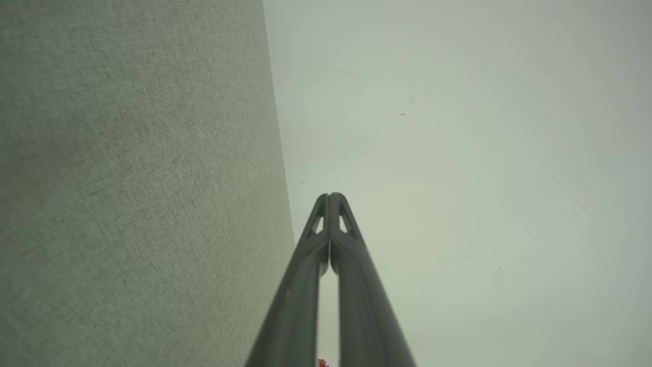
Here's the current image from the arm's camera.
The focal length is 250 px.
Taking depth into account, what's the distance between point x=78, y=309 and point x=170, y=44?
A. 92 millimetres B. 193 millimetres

B

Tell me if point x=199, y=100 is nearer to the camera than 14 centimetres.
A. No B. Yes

A

